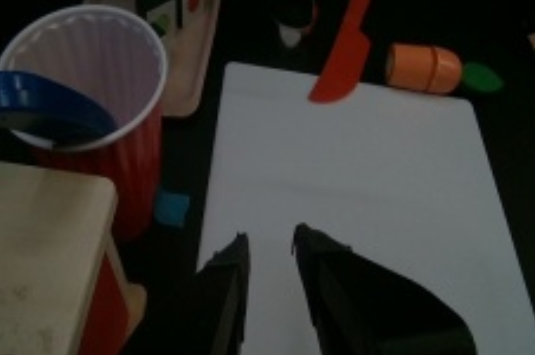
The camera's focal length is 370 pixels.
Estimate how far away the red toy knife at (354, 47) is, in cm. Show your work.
True size ≈ 3.5 cm
Edge pixels: (336, 40), (367, 53)
Size in the image = √((367 - 336)² + (53 - 40)²) = 34 px
Depth = focal length × true size / size in the image = 370 × 3.5 / 34 = 38.1 cm
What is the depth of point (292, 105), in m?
0.360
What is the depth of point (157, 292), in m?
0.267
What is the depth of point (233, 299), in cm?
10.2
